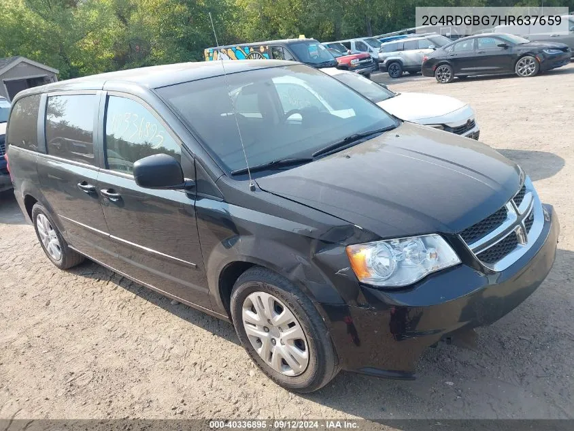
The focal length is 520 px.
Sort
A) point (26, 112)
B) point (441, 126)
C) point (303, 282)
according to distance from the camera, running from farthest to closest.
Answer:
1. point (441, 126)
2. point (26, 112)
3. point (303, 282)

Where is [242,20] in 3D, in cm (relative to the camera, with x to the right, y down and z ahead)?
(-288, -1256, 3381)

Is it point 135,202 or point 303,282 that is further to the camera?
point 135,202

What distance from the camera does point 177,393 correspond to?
3282 millimetres

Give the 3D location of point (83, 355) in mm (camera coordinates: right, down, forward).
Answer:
(-1487, 1026, 3837)

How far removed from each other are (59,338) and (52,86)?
2.28 m

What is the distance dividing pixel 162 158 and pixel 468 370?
2.19 meters

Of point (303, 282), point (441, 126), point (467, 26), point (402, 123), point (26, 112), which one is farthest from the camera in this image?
point (467, 26)

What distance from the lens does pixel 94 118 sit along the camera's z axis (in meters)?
3.95

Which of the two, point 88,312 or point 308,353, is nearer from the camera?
point 308,353

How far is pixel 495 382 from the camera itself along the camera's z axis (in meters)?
2.97

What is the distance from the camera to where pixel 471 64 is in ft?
56.2

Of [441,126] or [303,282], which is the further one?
[441,126]

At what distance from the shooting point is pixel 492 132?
897 centimetres

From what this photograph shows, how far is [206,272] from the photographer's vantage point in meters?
3.28

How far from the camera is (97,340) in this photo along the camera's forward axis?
4.01 m

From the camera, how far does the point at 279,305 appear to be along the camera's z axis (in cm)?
293

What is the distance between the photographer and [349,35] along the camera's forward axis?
37.3m

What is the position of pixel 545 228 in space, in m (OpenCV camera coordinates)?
(1.57, 0.08, 3.19)

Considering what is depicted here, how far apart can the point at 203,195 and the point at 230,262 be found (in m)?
0.44

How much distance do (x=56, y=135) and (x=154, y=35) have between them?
26.8 meters

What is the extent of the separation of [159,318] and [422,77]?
65.2 ft

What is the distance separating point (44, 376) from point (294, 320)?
1981 millimetres
